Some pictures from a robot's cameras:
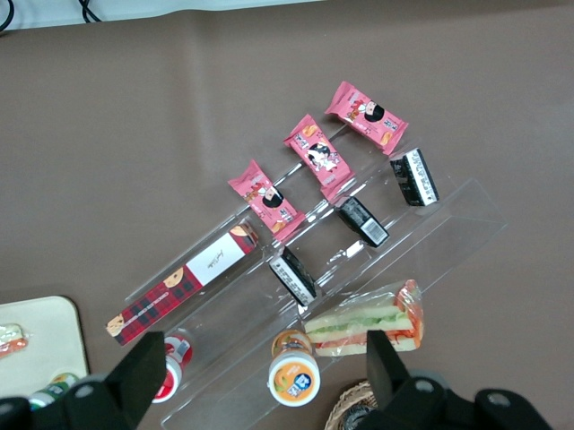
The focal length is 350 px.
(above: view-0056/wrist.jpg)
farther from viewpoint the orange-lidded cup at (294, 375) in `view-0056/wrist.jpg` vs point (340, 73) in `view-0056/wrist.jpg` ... point (340, 73) in `view-0056/wrist.jpg`
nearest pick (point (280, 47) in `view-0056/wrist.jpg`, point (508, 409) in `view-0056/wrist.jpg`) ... point (508, 409) in `view-0056/wrist.jpg`
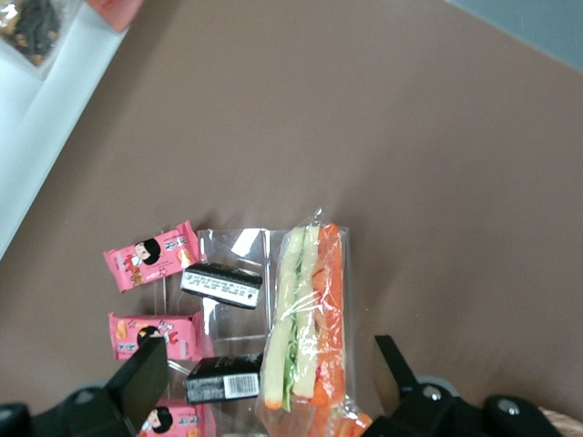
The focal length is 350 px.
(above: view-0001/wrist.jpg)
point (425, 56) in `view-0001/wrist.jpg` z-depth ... 456 mm
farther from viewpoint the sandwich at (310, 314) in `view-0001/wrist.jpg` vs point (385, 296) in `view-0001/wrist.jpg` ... point (385, 296) in `view-0001/wrist.jpg`
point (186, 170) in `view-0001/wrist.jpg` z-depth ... 478 mm
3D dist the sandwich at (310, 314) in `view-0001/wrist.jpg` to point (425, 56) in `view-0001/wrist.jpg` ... 384 mm
